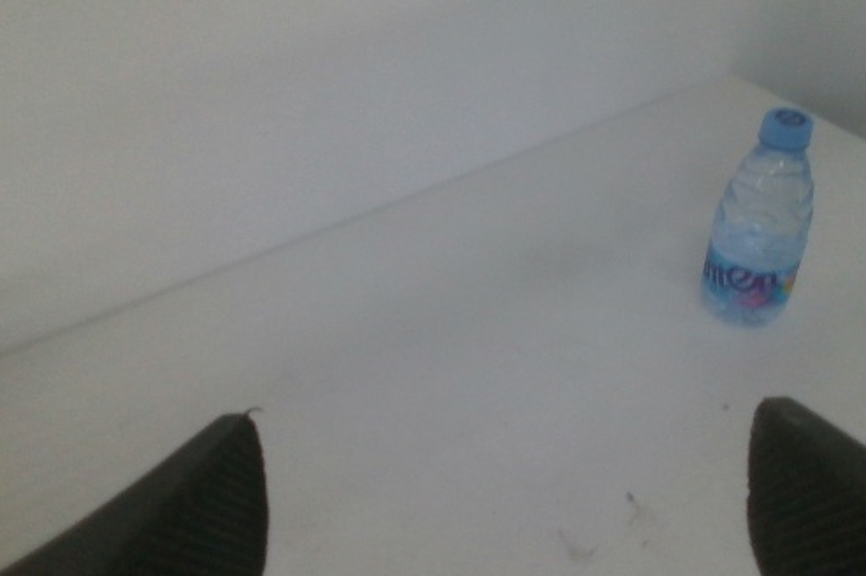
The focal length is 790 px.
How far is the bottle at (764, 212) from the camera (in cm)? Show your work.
True span ≈ 16.0 cm
Edge pixels: (737, 321), (790, 108)
Span in pixels = √((790 - 737)² + (321 - 108)²) = 219 px
Depth = focal length · true span / span in pixels = 790 · 16.0 / 219 = 57.7 cm
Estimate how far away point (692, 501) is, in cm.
48.5
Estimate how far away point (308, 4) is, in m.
0.579
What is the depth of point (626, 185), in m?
0.741
